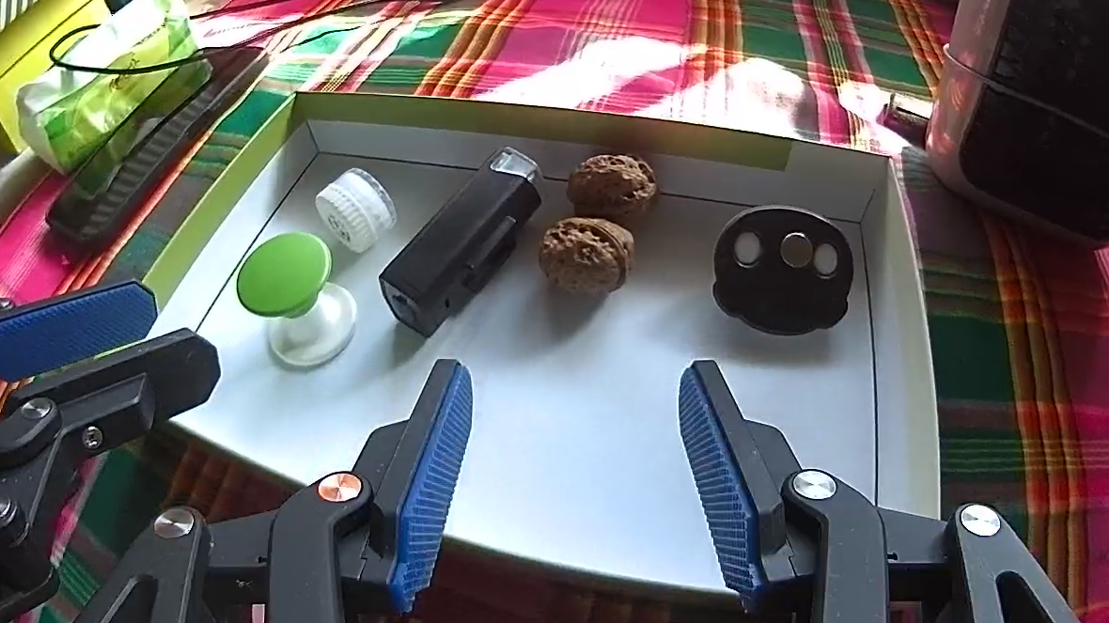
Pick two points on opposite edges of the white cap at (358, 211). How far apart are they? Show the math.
Actual size ≈ 2.6 cm
Edge pixels: (331, 182), (382, 236)
Apparent size = √((382 − 331)² + (236 − 182)²) = 74 px
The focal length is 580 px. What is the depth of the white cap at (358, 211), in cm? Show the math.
Distance from the camera = focal length × actual size / apparent size = 580 × 2.6 / 74 = 20.4 cm
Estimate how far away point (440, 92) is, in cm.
27.3
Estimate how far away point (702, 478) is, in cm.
9.9
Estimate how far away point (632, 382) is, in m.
0.169
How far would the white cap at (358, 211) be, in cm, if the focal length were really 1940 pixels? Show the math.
Distance from the camera = focal length × actual size / apparent size = 1940 × 2.6 / 74 = 68.2 cm
